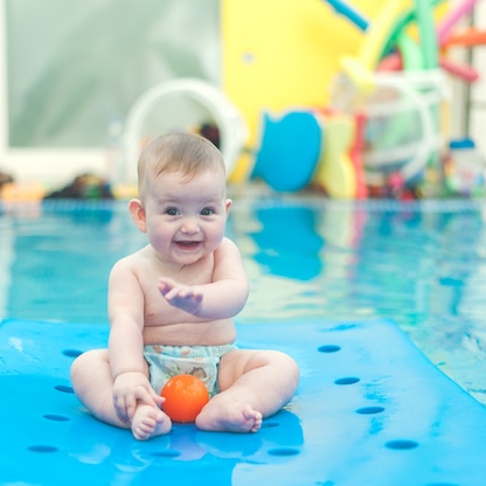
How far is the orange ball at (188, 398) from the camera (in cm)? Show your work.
Edge pixels: (185, 373), (185, 423)
Physical size ≈ 7.7 cm
Size in pixels = 423 − 373 = 50 px
Focal length ≈ 1020 px
Distance from the camera = focal length × physical size ÷ size in pixels = 1020 × 7.7 ÷ 50 = 157.1 cm
